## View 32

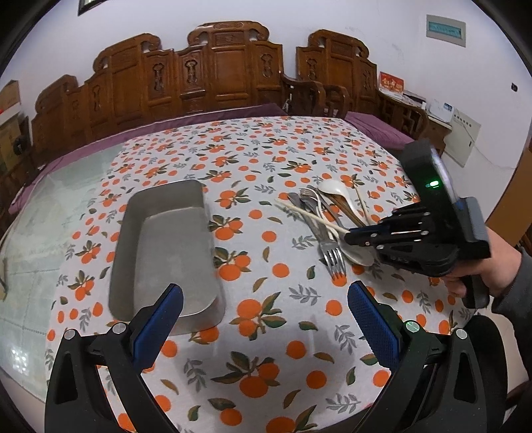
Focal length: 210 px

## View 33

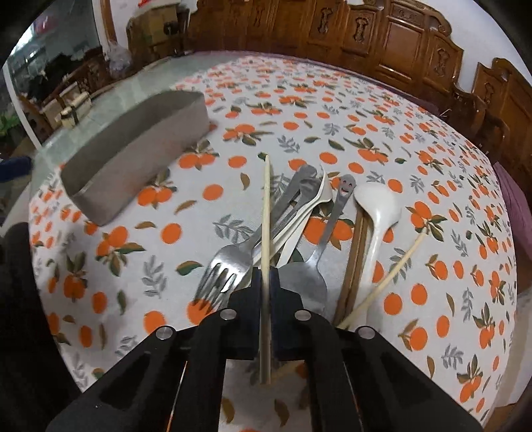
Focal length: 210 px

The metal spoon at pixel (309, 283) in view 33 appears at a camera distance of 6 in.
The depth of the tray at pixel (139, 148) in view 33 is 7 in.
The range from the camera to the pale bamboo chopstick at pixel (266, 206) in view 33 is 7 in.
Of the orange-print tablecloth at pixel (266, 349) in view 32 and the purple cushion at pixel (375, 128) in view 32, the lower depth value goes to the orange-print tablecloth.
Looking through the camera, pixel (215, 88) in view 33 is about 14 in away.
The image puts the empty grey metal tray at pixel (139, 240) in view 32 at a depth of 11 in.
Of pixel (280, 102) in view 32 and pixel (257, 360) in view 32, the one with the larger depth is pixel (280, 102) in view 32.
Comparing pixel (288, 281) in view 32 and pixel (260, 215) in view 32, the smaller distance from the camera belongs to pixel (288, 281) in view 32.
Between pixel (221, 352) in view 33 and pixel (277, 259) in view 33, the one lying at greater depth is pixel (277, 259) in view 33.
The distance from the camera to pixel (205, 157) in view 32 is 18 in.
